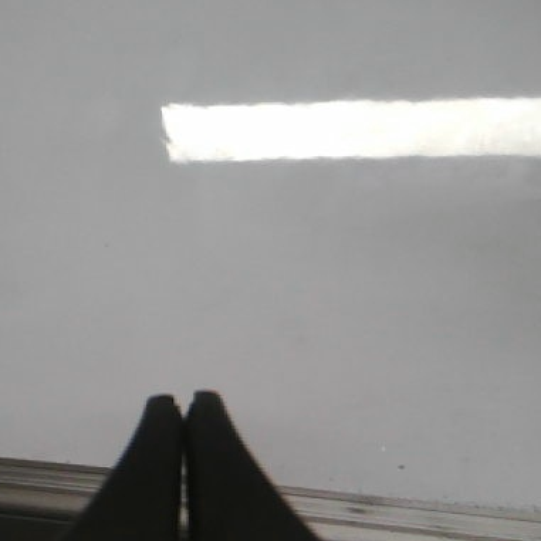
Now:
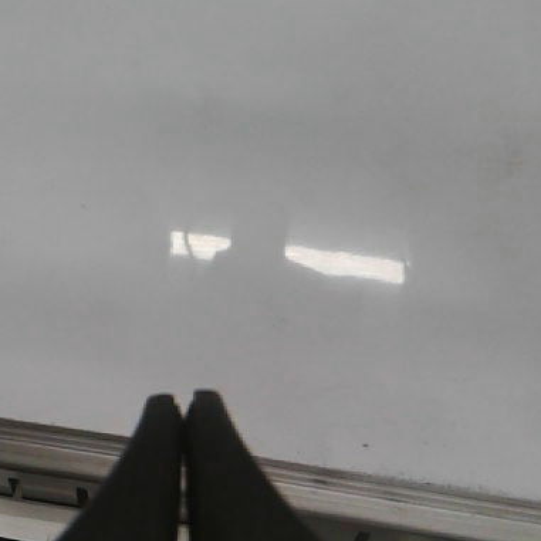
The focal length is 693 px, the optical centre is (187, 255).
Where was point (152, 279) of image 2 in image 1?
[171, 306]
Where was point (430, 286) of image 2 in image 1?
[443, 296]
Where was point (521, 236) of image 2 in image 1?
[523, 244]
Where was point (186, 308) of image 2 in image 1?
[205, 333]
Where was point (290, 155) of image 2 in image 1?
[295, 189]
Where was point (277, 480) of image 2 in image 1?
[308, 510]
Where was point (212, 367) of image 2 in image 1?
[233, 390]
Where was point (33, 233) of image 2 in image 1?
[59, 271]
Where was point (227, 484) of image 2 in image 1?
on the gripper
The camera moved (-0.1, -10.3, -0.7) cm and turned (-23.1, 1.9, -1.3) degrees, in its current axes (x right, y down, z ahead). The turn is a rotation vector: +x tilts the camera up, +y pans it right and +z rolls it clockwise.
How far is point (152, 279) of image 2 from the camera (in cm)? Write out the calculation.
Match in image 1: (171, 306)
Lens distortion: small
Corrected for the turn = (171, 306) rotated by (23.1, -1.9, 1.3) degrees = (148, 17)
Shift in y = 17 - 279 = -262 px
Pixels from centre = 17 - 255 = -238 px
Depth = (focal length * move down - pixels from centre * move ahead) / shift = (693 * (-10.3) - (-238) * (-0.7)) / (-262) = (-7137.9 - 166.6) / (-262) = -7304.5 / (-262) = 27.9 cm
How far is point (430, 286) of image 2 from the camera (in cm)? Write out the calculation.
Match in image 1: (443, 296)
Lens distortion: small
Corrected for the turn = (443, 296) rotated by (23.1, -1.9, 1.3) degrees = (433, 14)
Shift in y = 14 - 286 = -272 px
Pixels from centre = 14 - 255 = -241 px
Depth = (focal length * move down - pixels from centre * move ahead) / shift = (693 * (-10.3) - (-241) * (-0.7)) / (-272) = (-7137.9 - 168.7) / (-272) = -7306.6 / (-272) = 26.9 cm
